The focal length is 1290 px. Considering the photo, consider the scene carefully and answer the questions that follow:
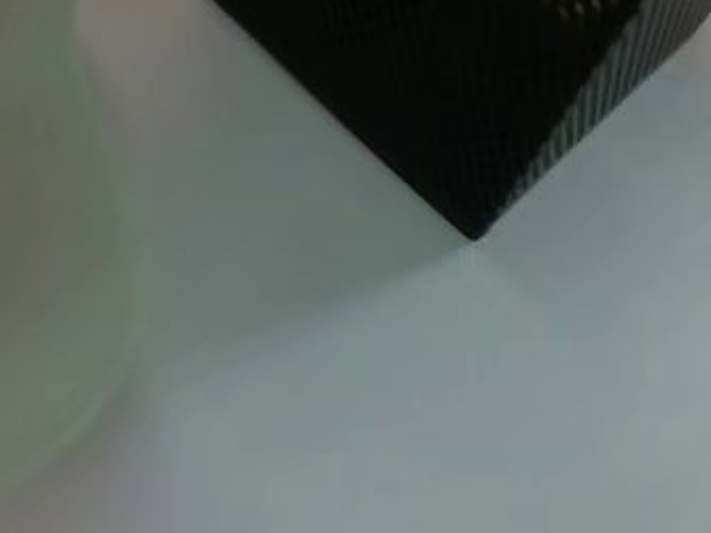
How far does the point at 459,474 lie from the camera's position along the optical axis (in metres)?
0.228

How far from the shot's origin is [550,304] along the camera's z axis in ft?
0.805

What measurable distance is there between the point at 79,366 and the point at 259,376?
31mm

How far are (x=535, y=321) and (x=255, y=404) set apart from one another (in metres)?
0.056

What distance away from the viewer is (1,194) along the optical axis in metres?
0.225

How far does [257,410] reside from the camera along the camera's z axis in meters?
0.226

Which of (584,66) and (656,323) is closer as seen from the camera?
(584,66)

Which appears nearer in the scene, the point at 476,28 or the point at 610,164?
the point at 476,28

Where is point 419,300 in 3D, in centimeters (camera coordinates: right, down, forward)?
(1.2, 0.6, 24.0)

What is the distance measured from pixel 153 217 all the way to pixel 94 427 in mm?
41

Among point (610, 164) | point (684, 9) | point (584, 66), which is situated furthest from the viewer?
point (610, 164)

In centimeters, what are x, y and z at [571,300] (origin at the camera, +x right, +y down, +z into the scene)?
(4.1, 0.7, 24.6)

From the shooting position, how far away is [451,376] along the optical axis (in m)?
0.235

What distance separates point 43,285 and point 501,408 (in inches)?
3.32

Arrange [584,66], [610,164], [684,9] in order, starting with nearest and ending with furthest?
1. [584,66]
2. [684,9]
3. [610,164]

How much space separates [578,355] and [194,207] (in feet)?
0.252

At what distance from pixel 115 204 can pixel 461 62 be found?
0.070 metres

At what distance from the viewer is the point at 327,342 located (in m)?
0.234

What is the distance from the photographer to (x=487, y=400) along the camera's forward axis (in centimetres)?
23.5

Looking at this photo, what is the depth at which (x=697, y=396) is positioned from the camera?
24.3cm

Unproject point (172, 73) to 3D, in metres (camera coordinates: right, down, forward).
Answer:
(-0.035, -0.037, 0.251)

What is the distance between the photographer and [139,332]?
0.228 m

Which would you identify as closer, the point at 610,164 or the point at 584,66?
the point at 584,66
